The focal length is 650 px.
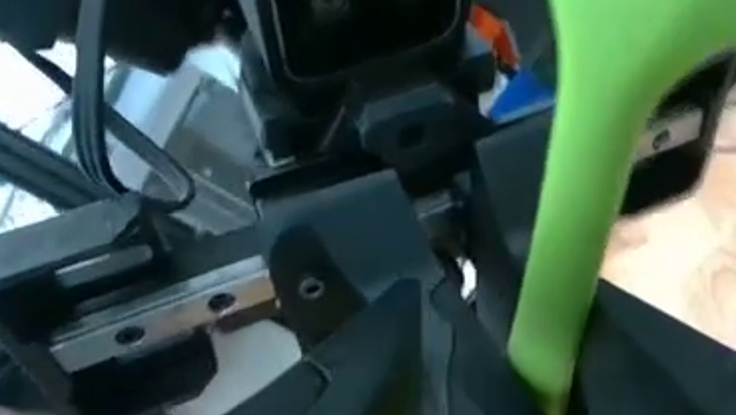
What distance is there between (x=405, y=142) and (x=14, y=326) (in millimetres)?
85

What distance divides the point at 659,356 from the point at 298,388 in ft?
0.14

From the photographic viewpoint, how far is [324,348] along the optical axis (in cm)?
7.8

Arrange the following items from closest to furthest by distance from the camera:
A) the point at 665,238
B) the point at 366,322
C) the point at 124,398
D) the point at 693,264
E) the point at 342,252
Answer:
the point at 366,322 < the point at 342,252 < the point at 124,398 < the point at 693,264 < the point at 665,238

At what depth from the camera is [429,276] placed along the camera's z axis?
0.12 meters

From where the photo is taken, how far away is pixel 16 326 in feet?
0.41

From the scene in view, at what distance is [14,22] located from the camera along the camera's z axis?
0.17 m

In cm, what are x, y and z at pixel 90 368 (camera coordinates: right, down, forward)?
(-5.8, 3.4, 14.2)

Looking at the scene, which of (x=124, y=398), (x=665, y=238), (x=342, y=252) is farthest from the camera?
(x=665, y=238)

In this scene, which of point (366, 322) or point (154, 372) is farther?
point (154, 372)

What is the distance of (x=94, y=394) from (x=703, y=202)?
1.498ft

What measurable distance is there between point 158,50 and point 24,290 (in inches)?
3.27

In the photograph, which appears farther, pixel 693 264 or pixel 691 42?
pixel 693 264

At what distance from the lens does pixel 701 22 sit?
0.06 metres

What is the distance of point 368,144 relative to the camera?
14.0 centimetres

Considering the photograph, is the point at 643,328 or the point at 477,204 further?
the point at 477,204

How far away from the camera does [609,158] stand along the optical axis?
3.00 inches

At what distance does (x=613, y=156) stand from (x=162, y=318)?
0.323 feet

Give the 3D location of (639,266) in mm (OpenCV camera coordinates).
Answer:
(220, 48, 501)

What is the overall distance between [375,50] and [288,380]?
8.9 cm

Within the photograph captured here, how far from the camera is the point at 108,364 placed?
14.4cm

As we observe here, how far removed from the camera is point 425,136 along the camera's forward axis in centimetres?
14.4

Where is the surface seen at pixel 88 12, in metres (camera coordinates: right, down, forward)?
(-0.067, -0.047, 0.160)
